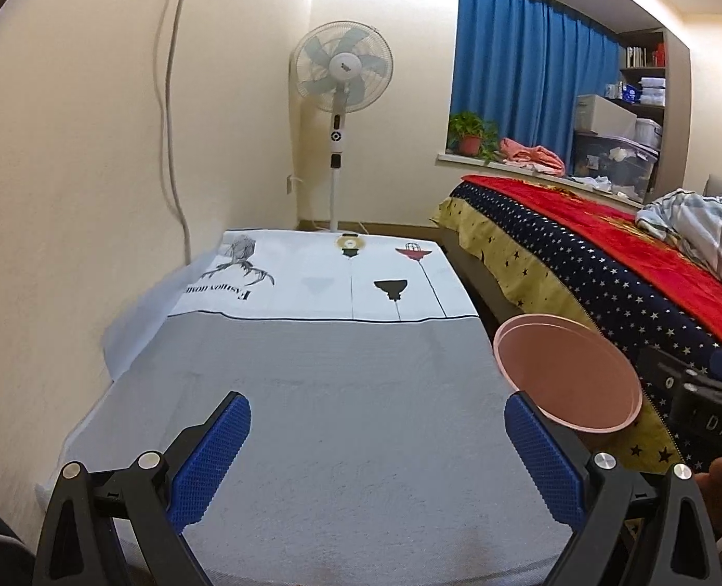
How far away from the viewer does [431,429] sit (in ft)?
0.911

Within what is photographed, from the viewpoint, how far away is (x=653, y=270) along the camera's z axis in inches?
14.35

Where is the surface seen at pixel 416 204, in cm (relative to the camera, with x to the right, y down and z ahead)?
(30.4, -49.5, 173.1)

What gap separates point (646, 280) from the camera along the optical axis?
13.89 inches

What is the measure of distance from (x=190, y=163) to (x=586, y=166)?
2.698m

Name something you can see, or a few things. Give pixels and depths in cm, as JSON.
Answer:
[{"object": "low table", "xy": [327, 391], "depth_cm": 32.1}, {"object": "bin", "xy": [568, 375], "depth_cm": 46.5}]

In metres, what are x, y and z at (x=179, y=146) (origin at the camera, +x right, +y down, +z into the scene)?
(-0.295, -0.236, 0.417)

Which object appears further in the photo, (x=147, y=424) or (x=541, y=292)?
(x=541, y=292)

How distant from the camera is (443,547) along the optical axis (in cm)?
17.2

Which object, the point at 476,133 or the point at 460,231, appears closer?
the point at 460,231

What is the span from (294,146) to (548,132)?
200.2 cm

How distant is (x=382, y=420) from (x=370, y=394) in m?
0.035

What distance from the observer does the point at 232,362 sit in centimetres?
34.7

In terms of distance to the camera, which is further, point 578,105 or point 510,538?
point 578,105

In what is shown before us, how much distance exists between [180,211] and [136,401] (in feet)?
1.035

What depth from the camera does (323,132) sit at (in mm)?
1515

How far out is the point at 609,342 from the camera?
0.405 m

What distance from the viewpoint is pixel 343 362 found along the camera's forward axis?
36.3 cm
